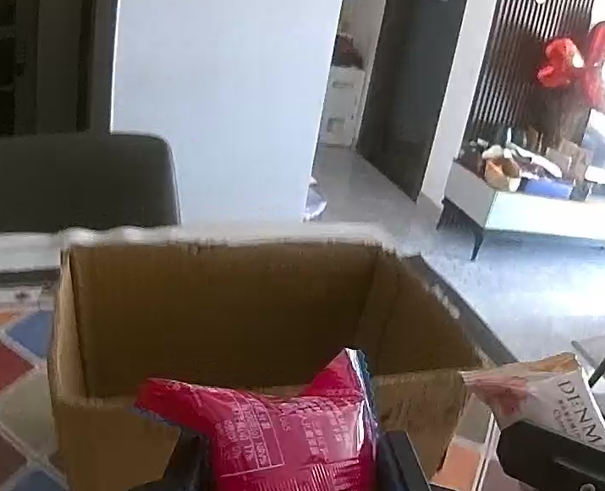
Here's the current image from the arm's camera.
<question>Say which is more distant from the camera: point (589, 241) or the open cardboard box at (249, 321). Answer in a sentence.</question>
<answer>Point (589, 241) is the more distant one.</answer>
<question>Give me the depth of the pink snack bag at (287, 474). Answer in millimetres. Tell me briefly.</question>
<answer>About 101 millimetres from the camera.</answer>
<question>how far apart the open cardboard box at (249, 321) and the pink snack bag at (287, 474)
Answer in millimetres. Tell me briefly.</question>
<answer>Best guess: 287 millimetres.</answer>
